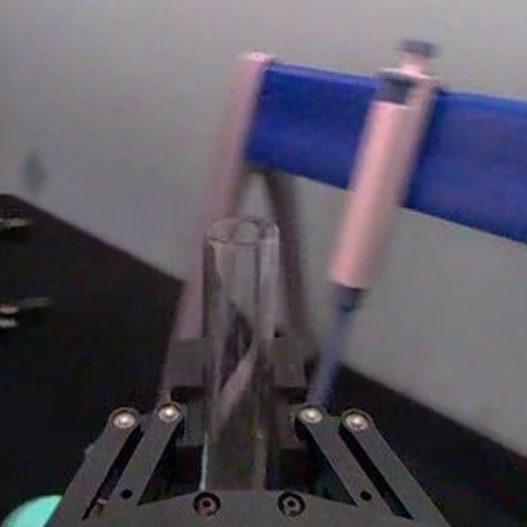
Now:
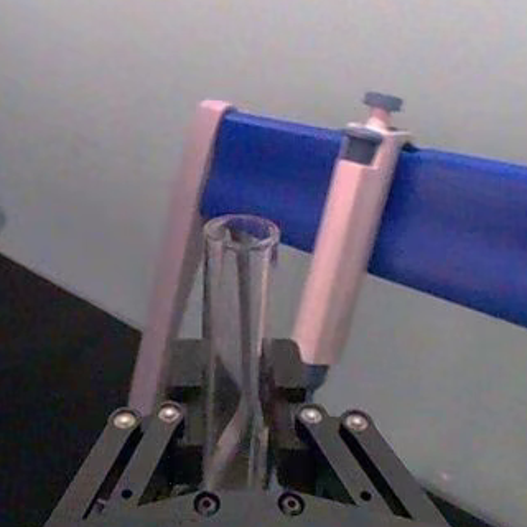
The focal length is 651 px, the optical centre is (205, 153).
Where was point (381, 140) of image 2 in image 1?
[415, 82]
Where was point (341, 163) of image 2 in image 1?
[378, 104]
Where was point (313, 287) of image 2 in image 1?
[353, 217]
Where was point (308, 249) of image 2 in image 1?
[346, 186]
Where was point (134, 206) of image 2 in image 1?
[173, 160]
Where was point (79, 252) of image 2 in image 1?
[120, 205]
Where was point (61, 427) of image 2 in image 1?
[112, 360]
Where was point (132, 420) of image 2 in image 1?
on the gripper
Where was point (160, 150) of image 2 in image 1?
[198, 106]
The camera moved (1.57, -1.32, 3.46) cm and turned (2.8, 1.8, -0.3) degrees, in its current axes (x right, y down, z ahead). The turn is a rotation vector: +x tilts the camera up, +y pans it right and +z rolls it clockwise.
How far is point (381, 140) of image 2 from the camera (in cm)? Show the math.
Same point in image 1: (415, 82)
Lens distortion: small
Corrected for the turn = (415, 82) rotated by (-2.8, -1.8, 0.3) degrees = (392, 116)
Parallax in y = 116 − 140 = -24 px
Pixels from centre = 116 − 153 = -37 px
Depth = (focal length × move down − pixels from centre × move ahead) / parallax = (651 × (-1.32) − (-37) × 3.46) / (-24) = (-859.32 − (-128.02)) / (-24) = -731.3 / (-24) = 30.5 cm
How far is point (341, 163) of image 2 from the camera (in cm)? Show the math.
Same point in image 1: (378, 104)
Lens distortion: small
Corrected for the turn = (378, 104) rotated by (-2.8, -1.8, 0.3) degrees = (356, 137)
Parallax in y = 137 − 163 = -26 px
Pixels from centre = 137 − 153 = -16 px
Depth = (focal length × move down − pixels from centre × move ahead) / parallax = (651 × (-1.32) − (-16) × 3.46) / (-26) = (-859.32 − (-55.36)) / (-26) = -803.96 / (-26) = 30.9 cm
